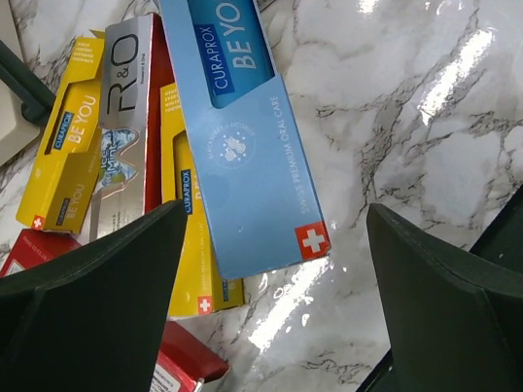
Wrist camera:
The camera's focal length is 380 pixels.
Prompt: how far do I still have to push forward to be even with the red box near (36, 248)
Give it in cm.
Response: 5.0 cm

Prompt: Can you confirm the red box near (36, 248) lies to the right of the end effector? Answer yes or no.
Response: No

Prompt: Which way, and how far, should the hand shift sideways to be centered on the light blue cardboard toothpaste box near (264, 217)? Give it in cm.
Response: Left by 0.1 cm

